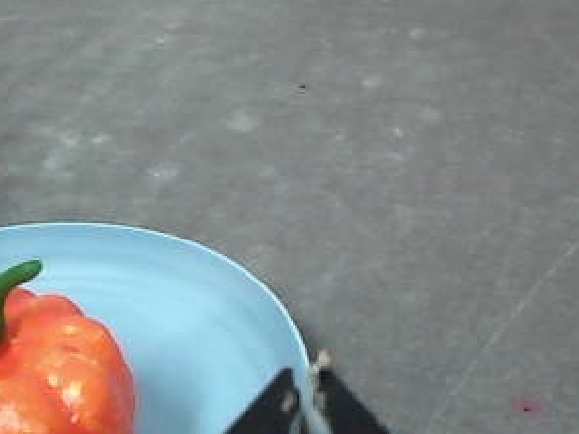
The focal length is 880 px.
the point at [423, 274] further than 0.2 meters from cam yes
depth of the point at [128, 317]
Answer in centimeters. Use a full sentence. Measured from the camera, the point at [128, 317] is 33.3 centimeters away.
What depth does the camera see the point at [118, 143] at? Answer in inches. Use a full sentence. Relative to the camera, the point at [118, 143] sits at a depth of 18.2 inches.
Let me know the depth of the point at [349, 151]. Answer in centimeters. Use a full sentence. Seen from the camera, the point at [349, 151] lies at a depth of 44.4 centimeters.
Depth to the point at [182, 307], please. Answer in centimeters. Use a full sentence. From the lens, the point at [182, 307] is about 33.0 centimeters away.
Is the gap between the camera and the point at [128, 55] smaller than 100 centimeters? yes
